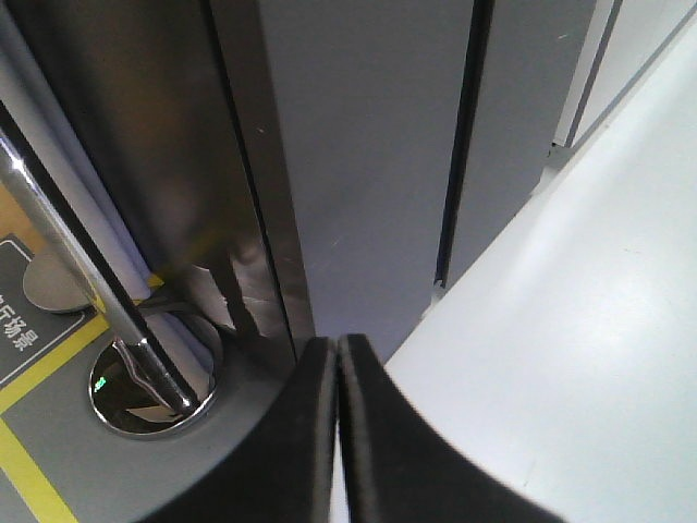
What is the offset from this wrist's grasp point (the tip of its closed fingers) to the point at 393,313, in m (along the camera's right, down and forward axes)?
(0.116, 0.121, 0.996)

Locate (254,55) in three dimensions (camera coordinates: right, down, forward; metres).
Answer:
(-0.077, -0.171, 0.493)

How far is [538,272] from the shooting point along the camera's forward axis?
136.4 cm

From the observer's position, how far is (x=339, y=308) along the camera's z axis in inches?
34.80

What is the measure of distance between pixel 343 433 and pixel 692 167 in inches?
71.18

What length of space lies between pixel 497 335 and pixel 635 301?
1.157 feet

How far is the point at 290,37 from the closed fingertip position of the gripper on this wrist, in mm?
442

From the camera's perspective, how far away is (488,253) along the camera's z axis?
1.441m

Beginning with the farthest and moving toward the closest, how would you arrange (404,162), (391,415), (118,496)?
1. (118,496)
2. (404,162)
3. (391,415)

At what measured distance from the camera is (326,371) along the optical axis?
0.319 ft

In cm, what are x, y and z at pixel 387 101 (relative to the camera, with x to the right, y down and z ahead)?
(6.3, -17.9, 69.0)

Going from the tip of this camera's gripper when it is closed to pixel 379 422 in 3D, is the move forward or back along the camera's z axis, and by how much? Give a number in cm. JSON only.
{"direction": "back", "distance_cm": 4.0}

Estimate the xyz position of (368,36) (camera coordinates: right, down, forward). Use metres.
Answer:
(0.034, -0.228, 0.598)

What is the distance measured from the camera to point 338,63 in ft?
1.894

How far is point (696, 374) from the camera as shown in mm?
1193

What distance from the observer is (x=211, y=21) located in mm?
501

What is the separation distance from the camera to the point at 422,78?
0.728 meters

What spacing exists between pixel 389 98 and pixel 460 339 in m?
0.741

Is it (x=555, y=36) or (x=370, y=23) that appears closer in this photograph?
(x=370, y=23)

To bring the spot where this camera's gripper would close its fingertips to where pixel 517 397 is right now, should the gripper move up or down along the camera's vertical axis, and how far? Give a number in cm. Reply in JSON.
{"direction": "down", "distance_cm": 30.3}

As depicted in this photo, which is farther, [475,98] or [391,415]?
[475,98]

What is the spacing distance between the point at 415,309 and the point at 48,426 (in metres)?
0.906

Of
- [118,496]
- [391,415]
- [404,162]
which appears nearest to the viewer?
[391,415]

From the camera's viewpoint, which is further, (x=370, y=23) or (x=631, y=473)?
(x=631, y=473)

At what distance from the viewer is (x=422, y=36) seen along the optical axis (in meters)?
0.682

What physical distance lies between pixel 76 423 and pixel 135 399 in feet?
0.530

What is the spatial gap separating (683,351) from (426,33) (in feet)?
3.199
